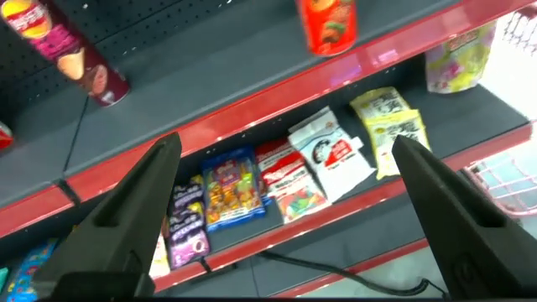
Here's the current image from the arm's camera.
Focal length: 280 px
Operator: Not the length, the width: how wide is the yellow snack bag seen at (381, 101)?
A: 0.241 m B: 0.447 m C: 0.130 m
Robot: C
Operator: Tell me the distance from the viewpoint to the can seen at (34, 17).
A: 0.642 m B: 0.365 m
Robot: B
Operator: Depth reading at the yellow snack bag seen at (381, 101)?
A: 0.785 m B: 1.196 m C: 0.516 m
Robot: A
